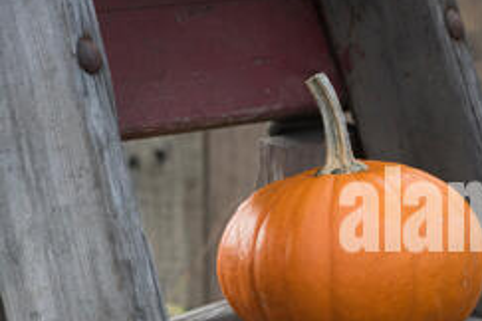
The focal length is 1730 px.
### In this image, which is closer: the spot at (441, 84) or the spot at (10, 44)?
The spot at (10, 44)

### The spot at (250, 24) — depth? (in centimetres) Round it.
141 centimetres

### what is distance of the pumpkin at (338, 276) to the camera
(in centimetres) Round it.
129 centimetres

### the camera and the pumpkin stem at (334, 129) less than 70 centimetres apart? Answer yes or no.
No

